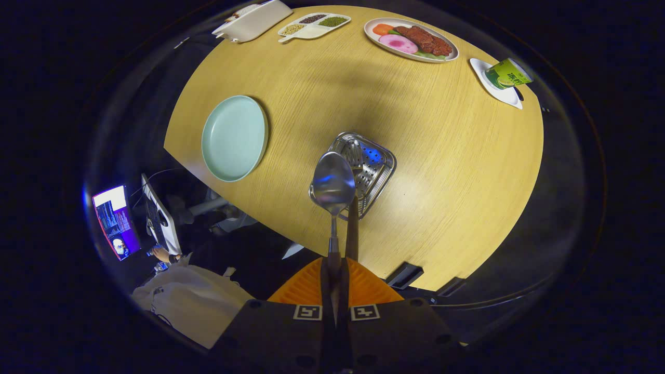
Give me the range from the camera to the pale green plate located at (234,137). Answer in a sentence.
The pale green plate located at (234,137) lies at roughly 31.0 centimeters from the camera.
Give me the range from the camera to the round wooden table located at (441,171). Answer in a sentence.
The round wooden table located at (441,171) lies at roughly 25.2 centimeters from the camera.
Give me the range from the camera to pixel (288,203). Answer in a sentence.
Pixel (288,203) lies at roughly 32.7 centimeters from the camera.
Give me the range from the camera to pixel (268,210). Answer in a sentence.
Pixel (268,210) lies at roughly 34.3 centimeters from the camera.
Give me the range from the camera to pixel (238,101). Answer in a sentence.
Pixel (238,101) lies at roughly 27.0 centimeters from the camera.
Give me the range from the camera to pixel (257,151). Answer in a sentence.
Pixel (257,151) lies at roughly 30.5 centimeters from the camera.
I'd like the distance from the camera to pixel (224,114). Answer in a sentence.
The camera is separated from pixel (224,114) by 29.0 centimeters.
Depth of pixel (381,168) from the viewer? Answer in a sentence.
In camera coordinates, pixel (381,168) has a depth of 26.2 centimeters.
